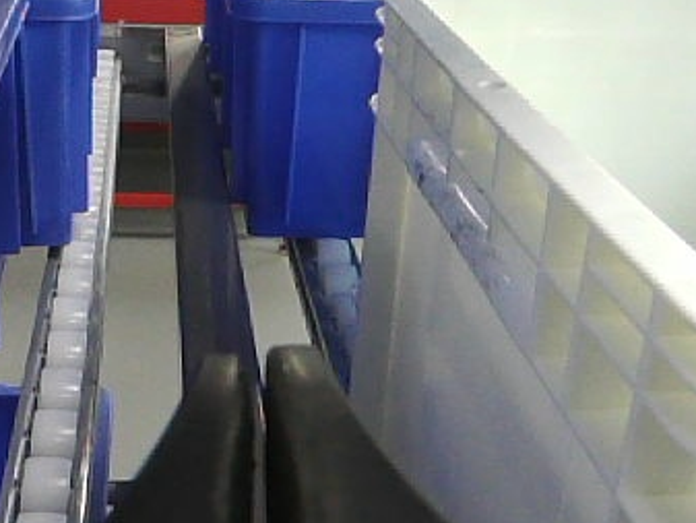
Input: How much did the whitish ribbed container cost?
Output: Can't tell from the photo.
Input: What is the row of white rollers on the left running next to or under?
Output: The white rollers run beneath the blue bin at the upper left.
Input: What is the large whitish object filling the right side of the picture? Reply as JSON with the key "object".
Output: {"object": "translucent white plastic bin"}
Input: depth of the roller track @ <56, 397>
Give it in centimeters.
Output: 51.2 centimeters.
